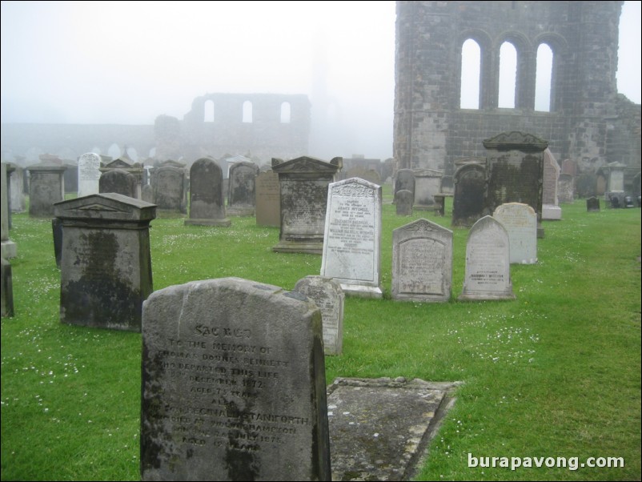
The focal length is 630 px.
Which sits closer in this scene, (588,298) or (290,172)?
(588,298)

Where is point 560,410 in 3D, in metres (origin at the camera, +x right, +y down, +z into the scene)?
(1.68, 1.19, 4.41)

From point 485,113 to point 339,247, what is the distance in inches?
853

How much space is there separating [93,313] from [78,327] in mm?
204

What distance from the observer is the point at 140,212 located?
6.23m

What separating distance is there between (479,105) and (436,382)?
25460 millimetres

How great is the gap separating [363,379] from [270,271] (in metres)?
4.39

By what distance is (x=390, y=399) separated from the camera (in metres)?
4.87

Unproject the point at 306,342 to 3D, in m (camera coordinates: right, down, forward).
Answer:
(-0.07, 0.48, 2.98)

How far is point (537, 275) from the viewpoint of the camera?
379 inches

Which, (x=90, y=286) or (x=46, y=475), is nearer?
(x=46, y=475)

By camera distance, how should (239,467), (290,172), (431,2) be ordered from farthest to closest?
(431,2) > (290,172) > (239,467)

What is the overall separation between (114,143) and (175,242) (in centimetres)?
5118

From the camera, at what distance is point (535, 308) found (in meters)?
7.52

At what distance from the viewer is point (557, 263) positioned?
1052 centimetres

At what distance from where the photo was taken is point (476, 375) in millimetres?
5348

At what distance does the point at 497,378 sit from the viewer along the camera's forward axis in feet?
17.0

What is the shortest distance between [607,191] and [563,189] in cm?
167

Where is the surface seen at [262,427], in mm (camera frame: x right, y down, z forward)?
(-283, 906, 3066)

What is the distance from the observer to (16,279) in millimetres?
8383

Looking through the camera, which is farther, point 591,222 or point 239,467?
point 591,222

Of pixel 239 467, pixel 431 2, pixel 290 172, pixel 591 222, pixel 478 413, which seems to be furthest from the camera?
pixel 431 2

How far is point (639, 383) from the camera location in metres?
3.40
